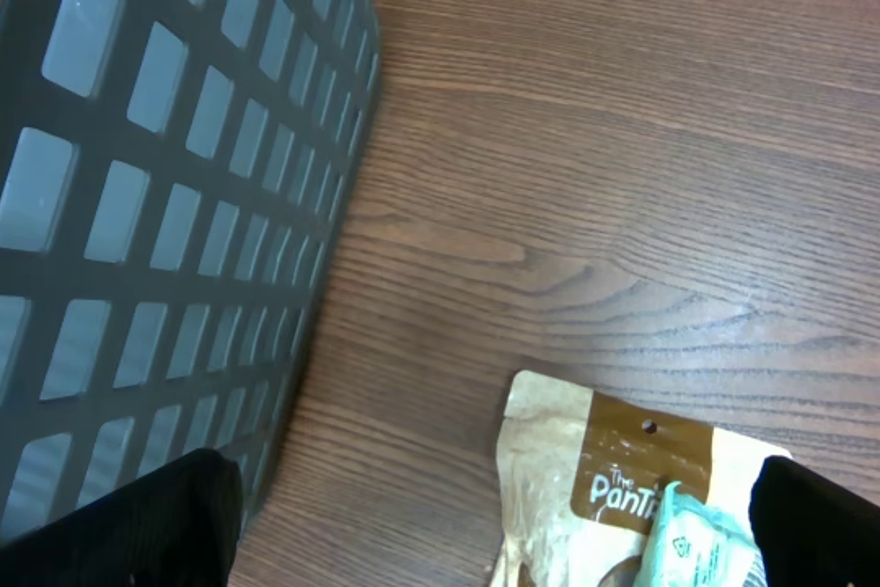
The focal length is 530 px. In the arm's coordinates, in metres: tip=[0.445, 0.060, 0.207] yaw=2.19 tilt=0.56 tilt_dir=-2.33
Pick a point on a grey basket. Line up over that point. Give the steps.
Grey basket: pixel (170, 113)
Going straight down, the gripper lands at: (528, 389)
Error right in the image ≈ -0.091 m
Error up in the image ≈ 0.086 m
Image right, in the arm's axes = (cos(yaw), sin(yaw)) = (cos(2.19), sin(2.19)) = (-0.580, 0.814)
Image up, in the arm's axes = (-sin(yaw), cos(yaw)) = (-0.814, -0.580)
Move = error right × image right + error up × image up = -0.091 × (-0.580, 0.814) + 0.086 × (-0.814, -0.580) = (-0.017, -0.124) m
Target = tip + move = (0.445, 0.060) + (-0.017, -0.124) = (0.428, -0.064) m
Length of the move = √((-0.017)² + (-0.124)²) = 0.125 m
Lined up to begin with (within 0.02 m)? 0.125 ≥ 0.02, so no
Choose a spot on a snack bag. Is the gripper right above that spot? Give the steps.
Snack bag: pixel (594, 454)
Going straight down, the gripper lands at: (528, 389)
Error right in the image ≈ 0.035 m
Error up in the image ≈ -0.031 m
Image right, in the arm's axes = (cos(yaw), sin(yaw)) = (cos(2.19), sin(2.19)) = (-0.580, 0.814)
Image up, in the arm's axes = (-sin(yaw), cos(yaw)) = (-0.814, -0.580)
Move = error right × image right + error up × image up = 0.035 × (-0.580, 0.814) + (-0.031) × (-0.814, -0.580) = (0.005, 0.046) m
Target = tip + move = (0.445, 0.060) + (0.005, 0.046) = (0.450, 0.106) m
Length of the move = √(0.005² + 0.046²) = 0.046 m
Lined up (within 0.02 m)? 0.046 ≥ 0.02, so no
